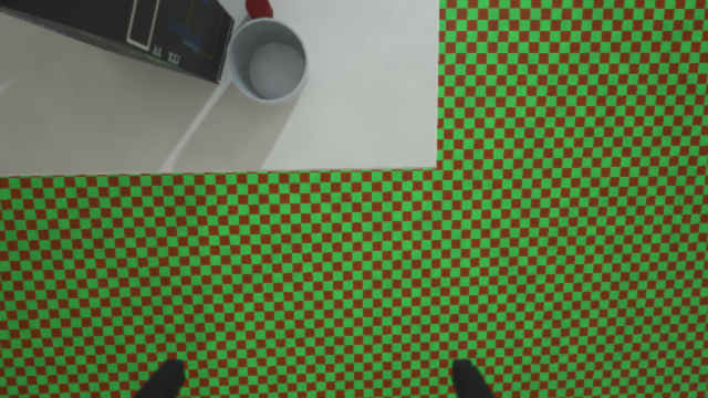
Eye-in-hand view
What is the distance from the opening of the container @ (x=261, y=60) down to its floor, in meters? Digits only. 0.055
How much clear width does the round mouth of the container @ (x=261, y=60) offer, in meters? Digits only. 0.054
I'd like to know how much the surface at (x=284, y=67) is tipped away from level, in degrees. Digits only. 0
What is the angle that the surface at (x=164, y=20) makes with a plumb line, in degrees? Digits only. 0
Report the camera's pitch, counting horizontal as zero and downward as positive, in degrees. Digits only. 81
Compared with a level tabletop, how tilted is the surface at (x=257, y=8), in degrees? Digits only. 0
